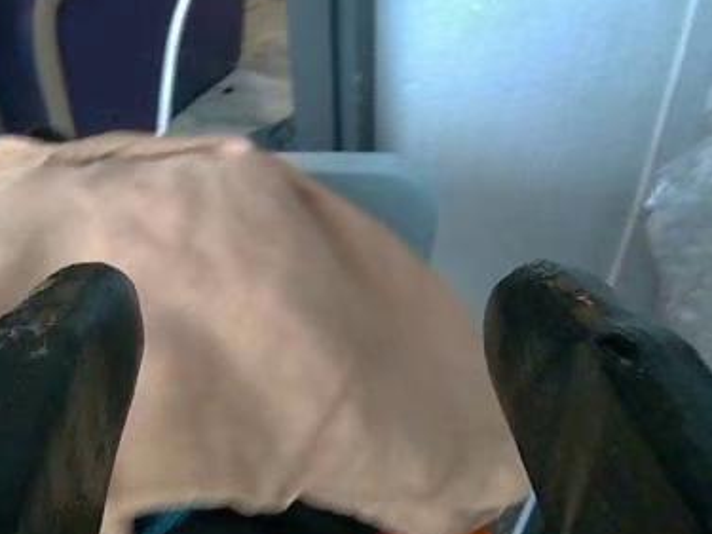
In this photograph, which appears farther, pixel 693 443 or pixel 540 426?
pixel 540 426

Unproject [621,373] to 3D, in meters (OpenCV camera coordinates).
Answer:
(0.025, 0.010, 0.076)

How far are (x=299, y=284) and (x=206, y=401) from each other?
0.062 meters

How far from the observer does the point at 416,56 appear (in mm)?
809

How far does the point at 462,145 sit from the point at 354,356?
624 mm

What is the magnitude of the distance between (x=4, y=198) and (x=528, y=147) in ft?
2.135

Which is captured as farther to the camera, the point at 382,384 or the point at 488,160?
the point at 488,160

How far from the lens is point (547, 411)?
9.3cm

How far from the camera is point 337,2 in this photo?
0.759 meters

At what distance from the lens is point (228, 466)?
210mm

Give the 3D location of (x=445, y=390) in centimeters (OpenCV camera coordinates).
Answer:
(3.1, 4.4, 28.3)

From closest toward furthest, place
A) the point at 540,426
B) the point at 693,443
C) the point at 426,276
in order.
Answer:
the point at 693,443
the point at 540,426
the point at 426,276

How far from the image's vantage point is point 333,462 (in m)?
0.233

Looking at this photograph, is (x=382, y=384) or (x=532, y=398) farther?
(x=382, y=384)

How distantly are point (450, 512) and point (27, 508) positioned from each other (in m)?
0.219

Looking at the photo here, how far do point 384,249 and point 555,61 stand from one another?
1.688 feet

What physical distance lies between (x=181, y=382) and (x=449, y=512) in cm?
10.4

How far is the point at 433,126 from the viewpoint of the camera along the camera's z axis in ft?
2.781

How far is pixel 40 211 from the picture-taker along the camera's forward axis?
255 mm

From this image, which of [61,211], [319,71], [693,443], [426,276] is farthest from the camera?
[319,71]

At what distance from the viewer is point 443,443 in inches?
10.43

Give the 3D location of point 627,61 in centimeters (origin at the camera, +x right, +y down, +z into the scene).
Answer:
(25.0, -19.1, 75.2)

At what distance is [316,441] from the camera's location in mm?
230
